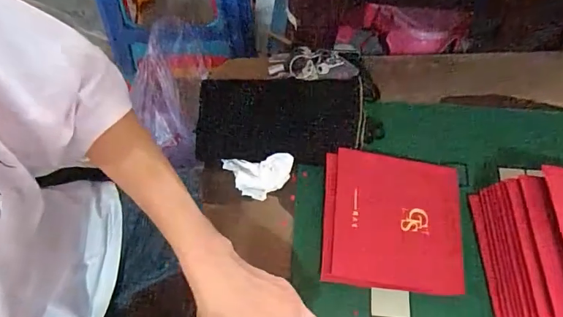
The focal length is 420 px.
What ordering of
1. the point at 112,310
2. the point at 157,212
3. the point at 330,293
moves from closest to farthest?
the point at 157,212
the point at 330,293
the point at 112,310

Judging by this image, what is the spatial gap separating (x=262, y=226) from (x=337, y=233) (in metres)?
0.085

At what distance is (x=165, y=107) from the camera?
0.811 m

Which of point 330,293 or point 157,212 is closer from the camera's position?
point 157,212

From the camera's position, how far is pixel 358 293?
428 millimetres

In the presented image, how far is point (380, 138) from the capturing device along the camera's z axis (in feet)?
1.673

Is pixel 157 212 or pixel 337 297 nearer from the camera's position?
pixel 157 212

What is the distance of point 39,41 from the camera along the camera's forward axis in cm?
32.7

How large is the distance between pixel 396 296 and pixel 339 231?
87mm

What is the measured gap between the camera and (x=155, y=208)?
1.172 ft

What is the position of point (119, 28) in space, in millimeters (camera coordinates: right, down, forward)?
(-347, -279, 880)

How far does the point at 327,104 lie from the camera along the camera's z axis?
509mm

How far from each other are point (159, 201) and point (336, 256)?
189 millimetres

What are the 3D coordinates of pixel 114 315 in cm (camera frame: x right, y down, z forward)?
(-21.8, 20.5, 52.4)

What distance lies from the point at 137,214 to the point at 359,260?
1.035ft

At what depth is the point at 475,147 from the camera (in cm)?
51.4

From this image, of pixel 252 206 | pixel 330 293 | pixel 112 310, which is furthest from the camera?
pixel 112 310

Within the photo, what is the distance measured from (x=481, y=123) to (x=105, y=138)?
0.436 metres

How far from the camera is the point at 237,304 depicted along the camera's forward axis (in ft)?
1.069

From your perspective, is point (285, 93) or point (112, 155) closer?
point (112, 155)

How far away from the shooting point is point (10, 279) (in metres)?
0.351

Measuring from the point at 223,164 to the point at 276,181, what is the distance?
0.219ft

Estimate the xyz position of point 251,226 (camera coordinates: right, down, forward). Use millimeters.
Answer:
(-35, 78, 467)
